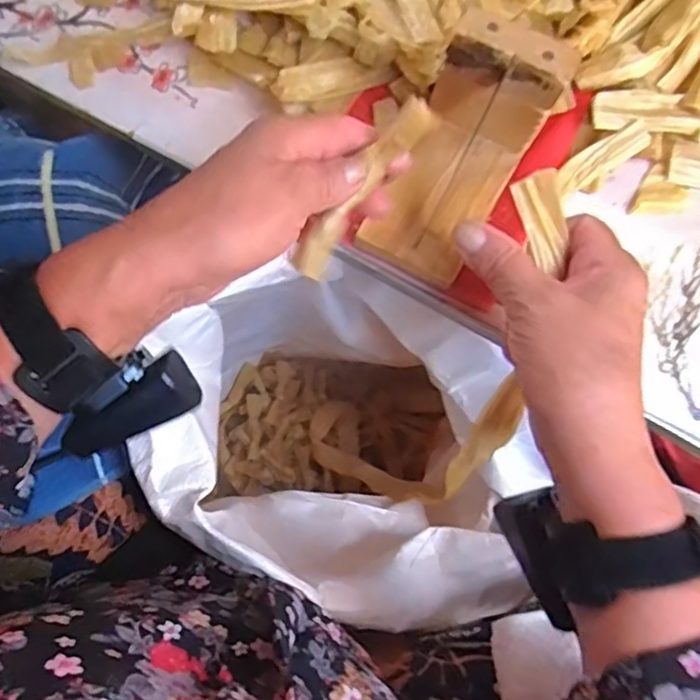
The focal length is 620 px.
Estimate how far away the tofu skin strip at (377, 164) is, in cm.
29.9
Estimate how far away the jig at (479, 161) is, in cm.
32.2
